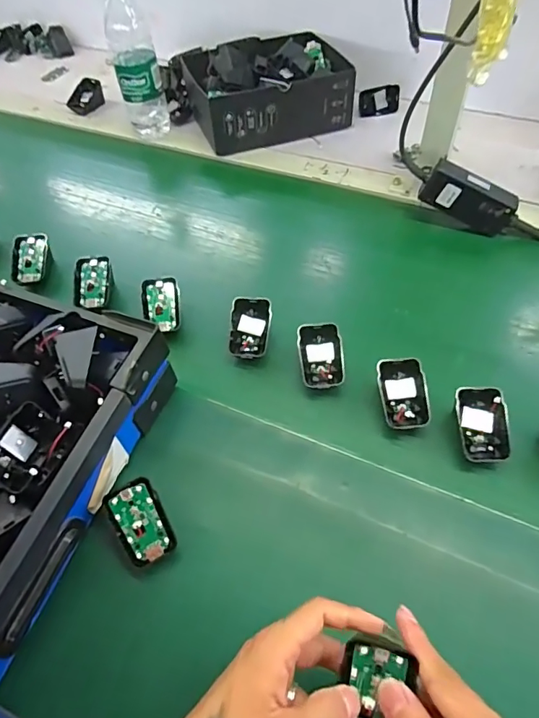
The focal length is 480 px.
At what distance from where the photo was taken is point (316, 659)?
0.312 metres

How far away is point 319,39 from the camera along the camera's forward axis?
83.8 cm

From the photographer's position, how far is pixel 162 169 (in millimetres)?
818

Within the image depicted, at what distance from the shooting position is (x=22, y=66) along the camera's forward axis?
104.7 cm

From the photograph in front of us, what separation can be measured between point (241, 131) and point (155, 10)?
40.5 cm

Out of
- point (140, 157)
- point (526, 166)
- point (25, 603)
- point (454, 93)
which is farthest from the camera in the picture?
point (140, 157)

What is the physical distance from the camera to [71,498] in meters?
0.385

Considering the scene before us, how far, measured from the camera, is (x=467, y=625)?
1.252ft

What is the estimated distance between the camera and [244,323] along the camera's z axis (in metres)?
0.537

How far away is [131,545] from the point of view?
1.312 feet

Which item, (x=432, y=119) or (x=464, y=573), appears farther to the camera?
(x=432, y=119)

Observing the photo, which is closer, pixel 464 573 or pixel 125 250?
pixel 464 573

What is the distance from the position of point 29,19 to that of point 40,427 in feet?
3.719

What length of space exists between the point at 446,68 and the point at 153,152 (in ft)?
1.564

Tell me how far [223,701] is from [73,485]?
0.650 feet

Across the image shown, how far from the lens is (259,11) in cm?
93.3

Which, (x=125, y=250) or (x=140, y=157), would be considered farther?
(x=140, y=157)

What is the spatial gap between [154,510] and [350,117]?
2.275 feet

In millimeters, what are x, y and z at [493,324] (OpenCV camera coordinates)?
(321, -49, 680)

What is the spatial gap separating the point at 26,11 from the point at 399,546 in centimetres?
136.9

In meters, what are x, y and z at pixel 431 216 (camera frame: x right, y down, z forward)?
(0.234, -0.206, 0.685)

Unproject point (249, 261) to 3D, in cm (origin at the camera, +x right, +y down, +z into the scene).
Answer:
(-2.7, -13.0, 63.5)

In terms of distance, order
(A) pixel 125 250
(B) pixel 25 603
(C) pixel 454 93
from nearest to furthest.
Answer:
(B) pixel 25 603
(C) pixel 454 93
(A) pixel 125 250
